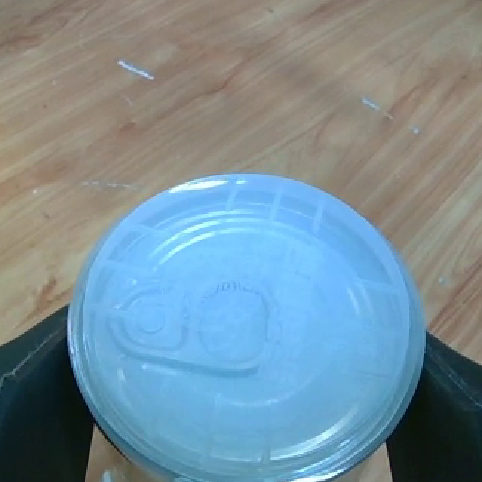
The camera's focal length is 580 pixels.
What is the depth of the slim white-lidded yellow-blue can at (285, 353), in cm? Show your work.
Real size ≈ 6.1 cm
Opposite edges: (101, 429), (419, 298)
Size in pixels = √((419 - 101)² + (429 - 298)²) = 344 px
Depth = focal length · real size / size in pixels = 580 · 6.1 / 344 = 10.3 cm
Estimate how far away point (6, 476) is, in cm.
8.5
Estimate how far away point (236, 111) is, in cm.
33.7
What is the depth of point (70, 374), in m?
0.112
